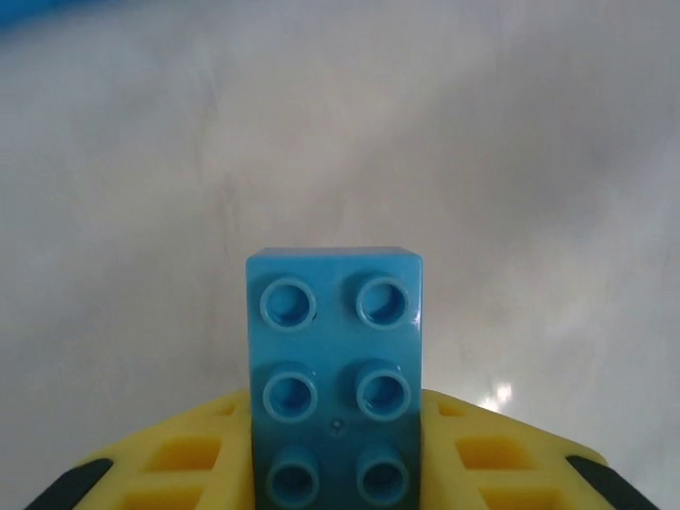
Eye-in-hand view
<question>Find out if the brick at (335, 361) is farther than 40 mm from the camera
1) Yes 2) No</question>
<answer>1</answer>
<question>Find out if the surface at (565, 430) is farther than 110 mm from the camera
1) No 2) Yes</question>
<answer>2</answer>
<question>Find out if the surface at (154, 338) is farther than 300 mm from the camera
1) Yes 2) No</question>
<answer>2</answer>
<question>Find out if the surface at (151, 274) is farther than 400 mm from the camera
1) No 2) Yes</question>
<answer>1</answer>
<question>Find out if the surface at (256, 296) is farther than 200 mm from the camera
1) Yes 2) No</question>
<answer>2</answer>
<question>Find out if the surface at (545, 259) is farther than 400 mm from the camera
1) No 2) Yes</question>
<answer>1</answer>
